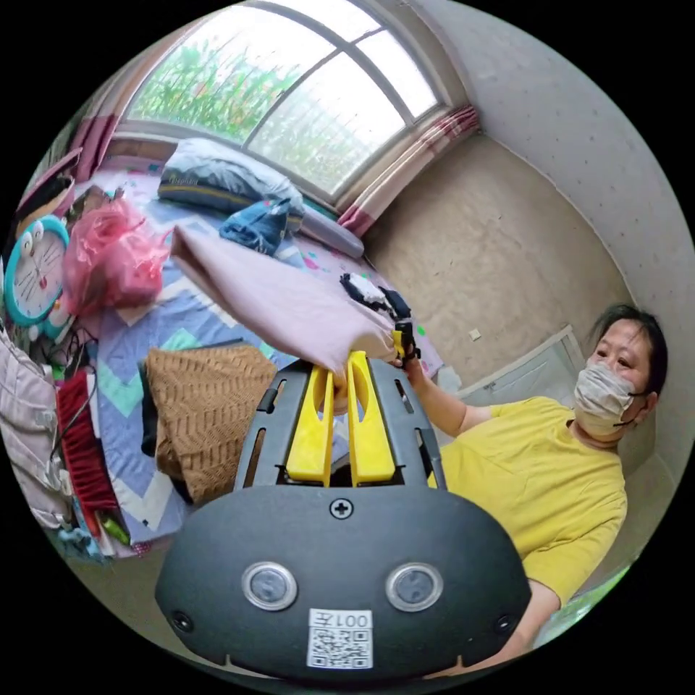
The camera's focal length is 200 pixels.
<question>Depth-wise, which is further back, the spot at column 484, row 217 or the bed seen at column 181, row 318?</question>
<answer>spot at column 484, row 217</answer>
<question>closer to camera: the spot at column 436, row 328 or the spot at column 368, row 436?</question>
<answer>spot at column 368, row 436</answer>
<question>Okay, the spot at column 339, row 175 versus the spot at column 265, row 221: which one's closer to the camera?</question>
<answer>spot at column 265, row 221</answer>
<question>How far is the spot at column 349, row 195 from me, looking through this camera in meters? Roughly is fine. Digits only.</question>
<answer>1.7</answer>
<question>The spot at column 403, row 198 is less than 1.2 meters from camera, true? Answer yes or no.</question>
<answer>No</answer>
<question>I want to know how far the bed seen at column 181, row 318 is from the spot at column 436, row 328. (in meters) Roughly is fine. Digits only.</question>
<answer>1.9</answer>
